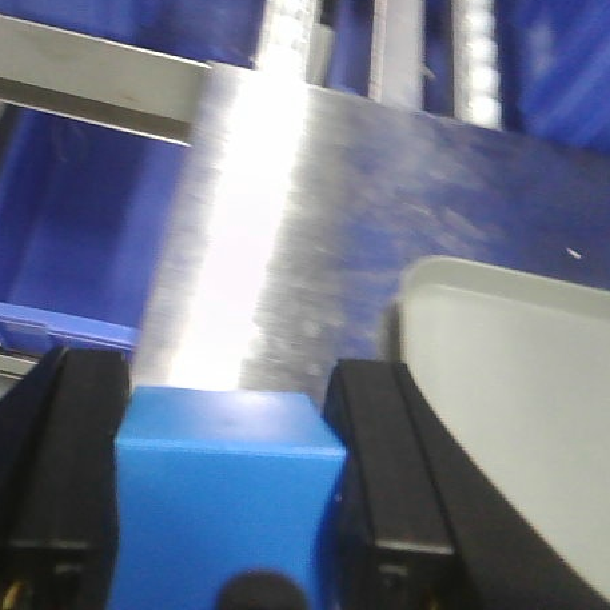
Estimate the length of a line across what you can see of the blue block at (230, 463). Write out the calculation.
True size ≈ 3.1 cm
Edge pixels: (225, 583), (233, 392)
Size in pixels = sqrt((233 - 225)^2 + (583 - 392)^2) = 191 px
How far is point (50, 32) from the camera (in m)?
0.483
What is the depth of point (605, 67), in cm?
44.6
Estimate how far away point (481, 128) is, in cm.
47.9
